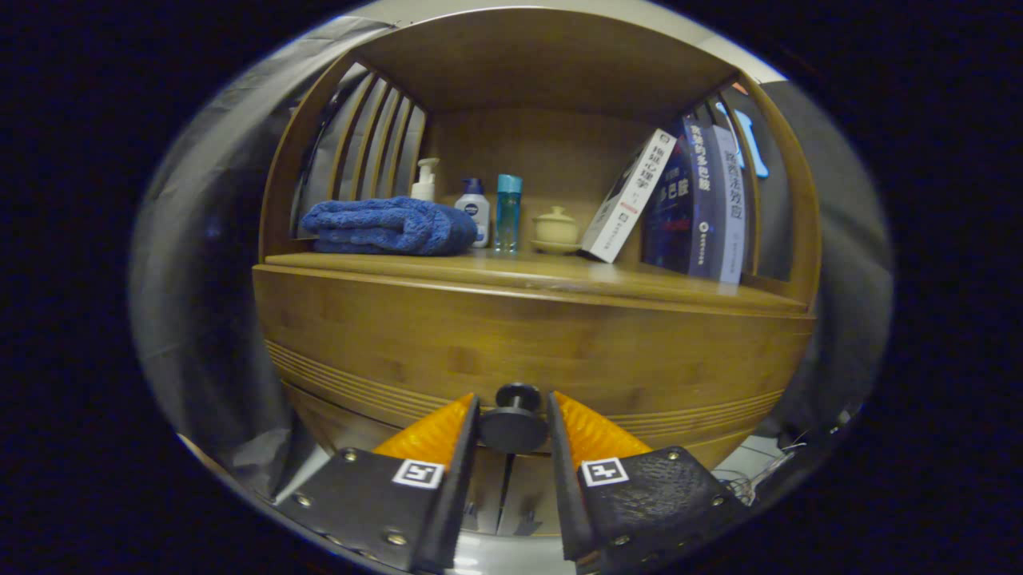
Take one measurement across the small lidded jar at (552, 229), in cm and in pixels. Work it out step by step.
True size ≈ 6.7 cm
Edge pixels: (533, 229), (578, 231)
Apparent size = √((578 - 533)² + (231 - 229)²) = 45 px
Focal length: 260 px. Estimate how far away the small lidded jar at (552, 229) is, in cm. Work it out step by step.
Depth = focal length · true size / apparent size = 260 · 6.7 / 45 = 38.7 cm
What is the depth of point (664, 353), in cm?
13.6
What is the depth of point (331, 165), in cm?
45.9
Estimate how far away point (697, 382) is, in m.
0.14
